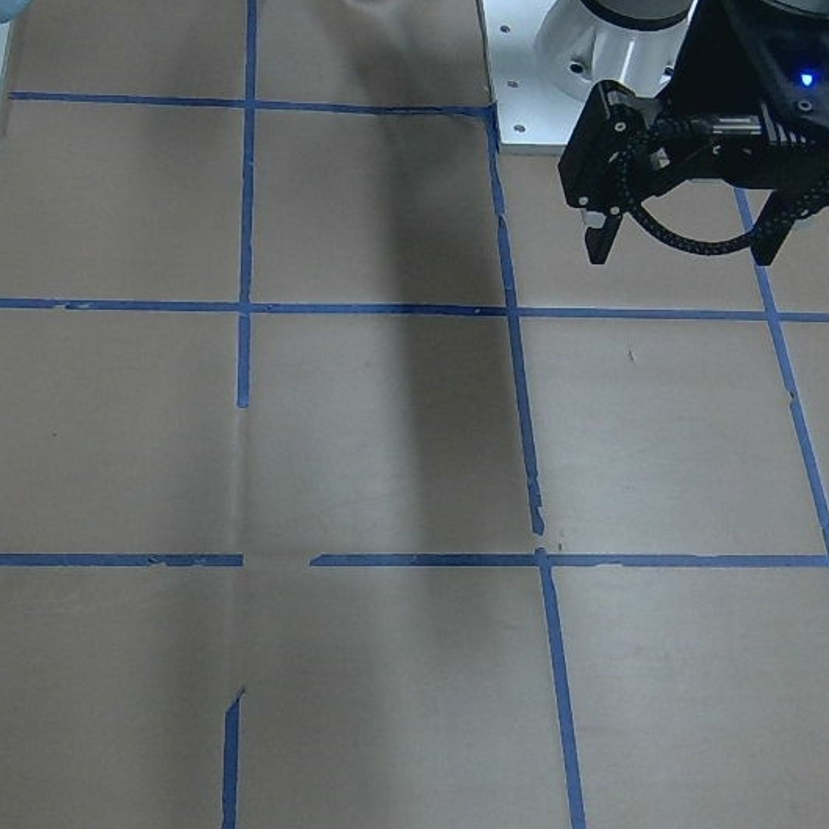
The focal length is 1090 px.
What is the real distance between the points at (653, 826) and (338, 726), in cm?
23.2
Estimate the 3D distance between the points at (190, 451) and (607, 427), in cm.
35.5
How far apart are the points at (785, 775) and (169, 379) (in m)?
0.569
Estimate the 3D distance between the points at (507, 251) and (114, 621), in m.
0.489
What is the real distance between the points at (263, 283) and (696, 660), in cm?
48.1
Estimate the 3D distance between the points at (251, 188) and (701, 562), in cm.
52.3
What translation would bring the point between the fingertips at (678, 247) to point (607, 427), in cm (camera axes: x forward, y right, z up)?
33.6, 4.8, -10.8
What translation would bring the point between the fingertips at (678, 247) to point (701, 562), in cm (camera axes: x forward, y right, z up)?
27.3, 10.6, -21.3
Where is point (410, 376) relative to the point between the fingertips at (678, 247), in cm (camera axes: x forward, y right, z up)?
34.7, -12.0, -6.3
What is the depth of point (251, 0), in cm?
116.0
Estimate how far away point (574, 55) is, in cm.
108.8
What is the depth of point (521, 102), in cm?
109.0
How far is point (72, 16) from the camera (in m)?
1.145
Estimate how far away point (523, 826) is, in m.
0.764
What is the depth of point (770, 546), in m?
0.875
